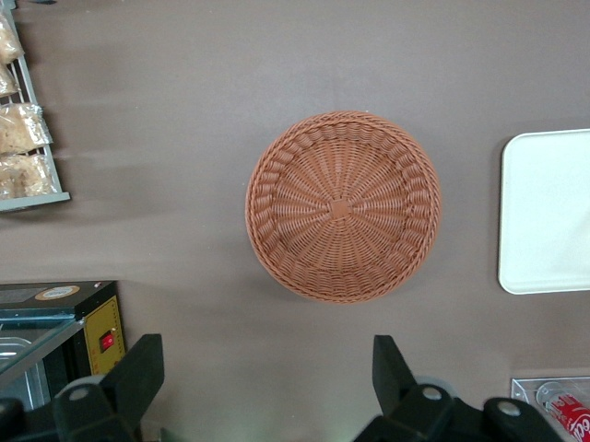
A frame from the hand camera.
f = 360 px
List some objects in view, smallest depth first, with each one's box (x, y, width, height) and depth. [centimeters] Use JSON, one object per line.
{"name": "clear plastic food bag", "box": [0, 103, 52, 51], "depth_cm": 54.3}
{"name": "clear plastic food bag", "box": [0, 164, 17, 37], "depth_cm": 54.5}
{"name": "clear plastic food bag", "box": [0, 154, 57, 43], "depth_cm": 55.1}
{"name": "gray metal rack", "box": [0, 0, 70, 212], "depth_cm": 55.5}
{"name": "round wicker basket", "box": [246, 111, 195, 192], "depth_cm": 57.6}
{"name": "white rectangular tray", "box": [499, 129, 91, 166], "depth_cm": 58.6}
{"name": "red soda can", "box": [537, 381, 53, 61], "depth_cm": 62.1}

